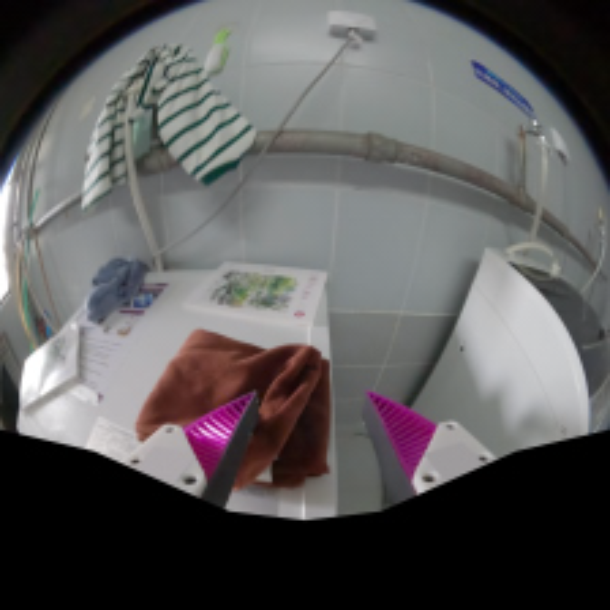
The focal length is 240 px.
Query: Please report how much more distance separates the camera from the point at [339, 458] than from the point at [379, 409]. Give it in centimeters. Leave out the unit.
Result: 72.1
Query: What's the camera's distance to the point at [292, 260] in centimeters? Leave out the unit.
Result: 52.7
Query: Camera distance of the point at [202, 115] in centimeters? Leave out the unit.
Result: 24.3
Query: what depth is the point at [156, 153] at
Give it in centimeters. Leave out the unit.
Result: 31.0
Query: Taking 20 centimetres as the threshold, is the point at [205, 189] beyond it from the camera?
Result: Yes
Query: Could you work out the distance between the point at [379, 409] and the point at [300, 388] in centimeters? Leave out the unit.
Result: 11.8
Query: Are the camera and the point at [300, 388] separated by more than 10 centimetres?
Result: Yes
